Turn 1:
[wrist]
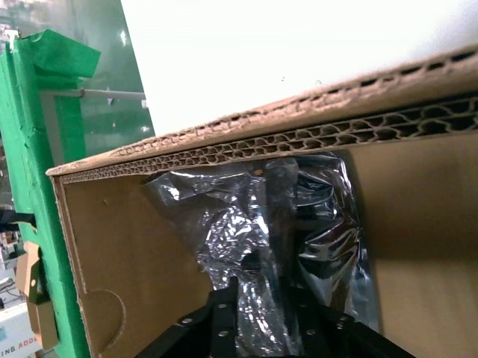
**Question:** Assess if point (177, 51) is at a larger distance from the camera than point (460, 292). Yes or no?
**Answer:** yes

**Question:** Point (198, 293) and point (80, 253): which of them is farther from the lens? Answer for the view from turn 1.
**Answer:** Point (198, 293) is farther.

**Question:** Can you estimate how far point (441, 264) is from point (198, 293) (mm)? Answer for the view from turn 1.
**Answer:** Best guess: 211 mm.

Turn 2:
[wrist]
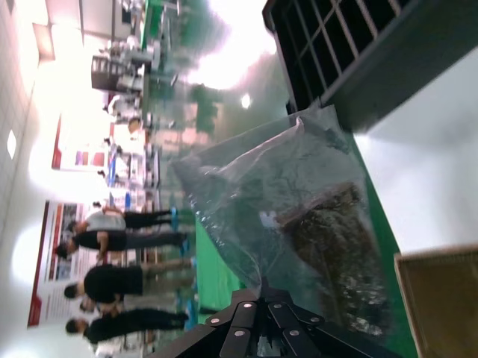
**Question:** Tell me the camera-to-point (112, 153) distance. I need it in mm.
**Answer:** I'd estimate 7322 mm.

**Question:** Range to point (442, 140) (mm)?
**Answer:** Looks like 445 mm.

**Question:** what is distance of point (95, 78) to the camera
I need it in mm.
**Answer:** 7683 mm, roughly.

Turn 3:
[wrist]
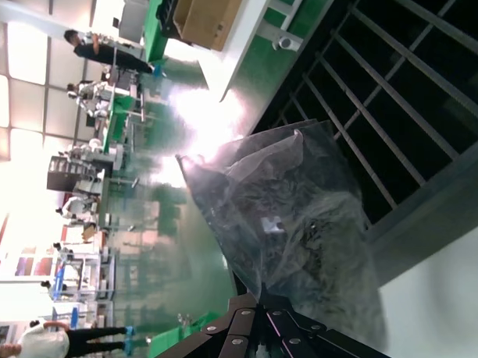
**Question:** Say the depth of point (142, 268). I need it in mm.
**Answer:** Around 4845 mm.

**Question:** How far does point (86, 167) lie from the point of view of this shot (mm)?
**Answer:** I'd say 7075 mm.

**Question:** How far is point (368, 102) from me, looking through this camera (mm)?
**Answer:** The camera is 395 mm from point (368, 102).

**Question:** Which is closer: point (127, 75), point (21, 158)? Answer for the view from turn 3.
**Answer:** That would be point (127, 75).

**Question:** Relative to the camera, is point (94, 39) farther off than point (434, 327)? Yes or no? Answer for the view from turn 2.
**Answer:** yes

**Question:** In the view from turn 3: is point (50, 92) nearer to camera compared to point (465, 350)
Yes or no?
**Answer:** no

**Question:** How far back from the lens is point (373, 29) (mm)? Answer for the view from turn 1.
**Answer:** 195 mm from the camera.

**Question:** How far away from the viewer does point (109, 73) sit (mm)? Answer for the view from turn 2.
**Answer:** It's roughly 7759 mm from the lens.

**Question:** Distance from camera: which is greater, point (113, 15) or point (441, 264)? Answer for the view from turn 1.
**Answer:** Looks like point (113, 15).

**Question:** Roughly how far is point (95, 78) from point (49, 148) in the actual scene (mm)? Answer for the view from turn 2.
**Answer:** About 2158 mm apart.

